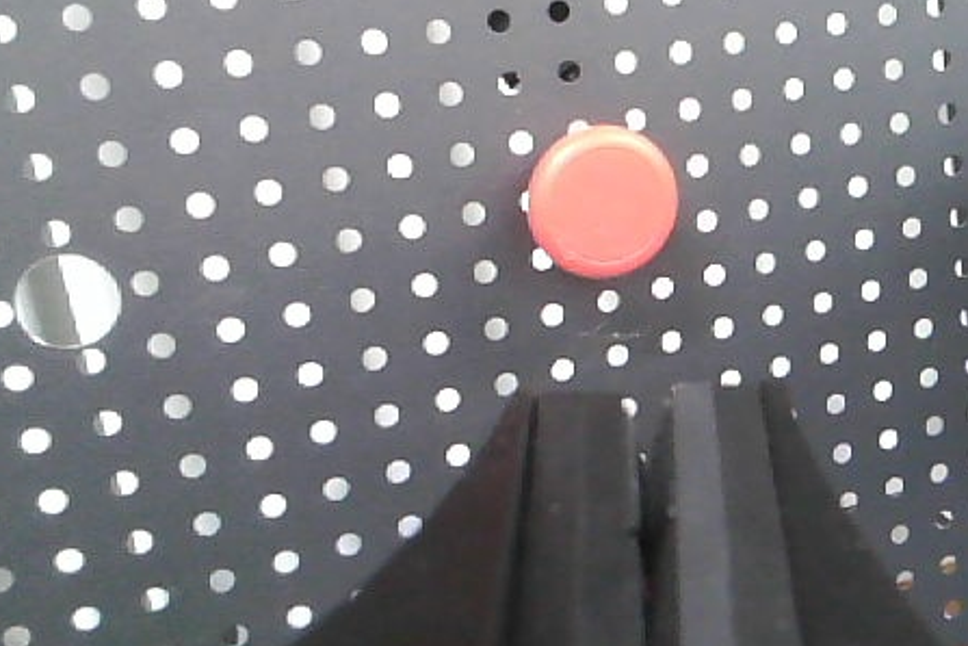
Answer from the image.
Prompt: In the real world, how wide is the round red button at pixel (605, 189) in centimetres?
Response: approximately 3.8 centimeters

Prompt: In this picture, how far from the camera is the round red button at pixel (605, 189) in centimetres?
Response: approximately 26.9 centimeters

